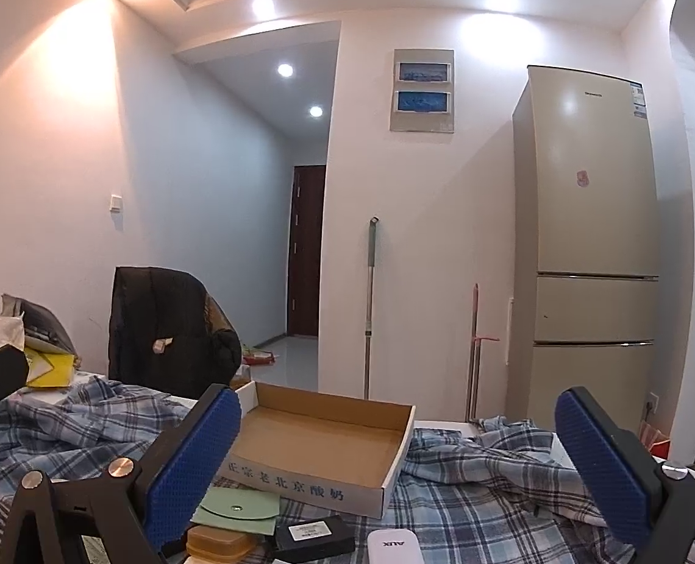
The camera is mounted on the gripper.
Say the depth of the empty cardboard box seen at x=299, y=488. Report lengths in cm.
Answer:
31.3
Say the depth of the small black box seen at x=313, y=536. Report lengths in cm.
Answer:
24.7
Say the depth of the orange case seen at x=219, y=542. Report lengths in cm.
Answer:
20.6
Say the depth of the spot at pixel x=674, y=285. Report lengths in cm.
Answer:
120.1
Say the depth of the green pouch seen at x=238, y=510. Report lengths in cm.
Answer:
26.4
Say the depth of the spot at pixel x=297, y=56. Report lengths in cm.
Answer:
239.2
